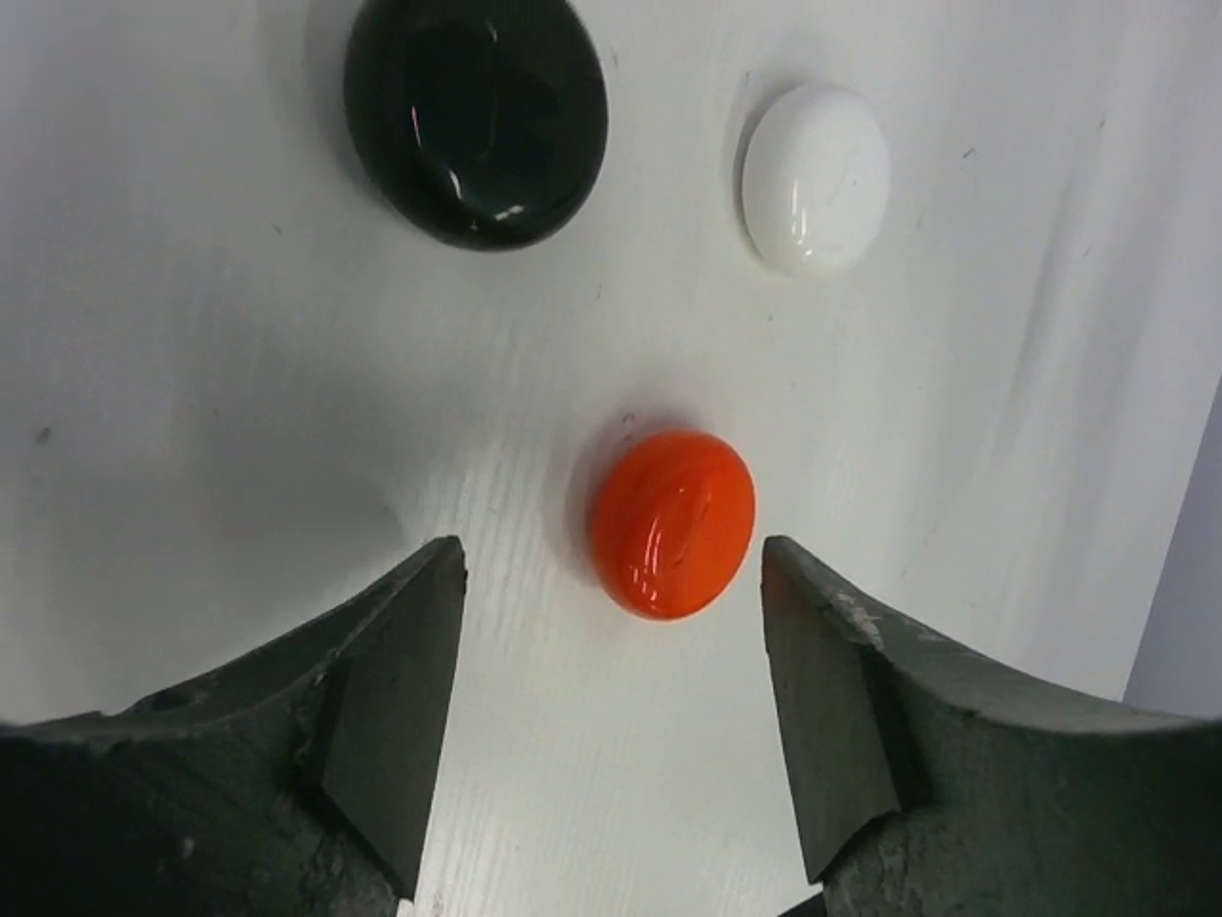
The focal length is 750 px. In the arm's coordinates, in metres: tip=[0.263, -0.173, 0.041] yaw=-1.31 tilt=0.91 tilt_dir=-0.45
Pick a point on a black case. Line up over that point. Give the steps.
Black case: pixel (474, 115)
Spot straight below the gripper: (525, 516)
Offset right in the image ≈ -0.021 m
Offset up in the image ≈ 0.080 m
Image right, in the arm's axes = (cos(yaw), sin(yaw)) = (cos(-1.31), sin(-1.31)) = (0.258, -0.966)
Image up, in the arm's axes = (-sin(yaw), cos(yaw)) = (0.966, 0.258)
Move = offset right * image right + offset up * image up = -0.021 * (0.258, -0.966) + 0.080 * (0.966, 0.258) = (0.072, 0.041) m
Goal = tip + move = (0.263, -0.173) + (0.072, 0.041) = (0.335, -0.132) m
Distance to move = sqrt(0.072^2 + 0.041^2) = 0.083 m
Already lined up (within 0.02 m)? 0.083 >= 0.02, so no
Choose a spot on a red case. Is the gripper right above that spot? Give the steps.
Red case: pixel (669, 522)
Spot straight below the gripper: (525, 516)
Offset right in the image ≈ 0.027 m
Offset up in the image ≈ -0.003 m
Image right, in the arm's axes = (cos(yaw), sin(yaw)) = (cos(-1.31), sin(-1.31)) = (0.258, -0.966)
Image up, in the arm's axes = (-sin(yaw), cos(yaw)) = (0.966, 0.258)
Move = offset right * image right + offset up * image up = 0.027 * (0.258, -0.966) + (-0.003) * (0.966, 0.258) = (0.004, -0.027) m
Goal = tip + move = (0.263, -0.173) + (0.004, -0.027) = (0.267, -0.200) m
Distance to move = sqrt(0.004^2 + (-0.027)^2) = 0.027 m
Lined up (within 0.02 m)? 0.027 >= 0.02, so no
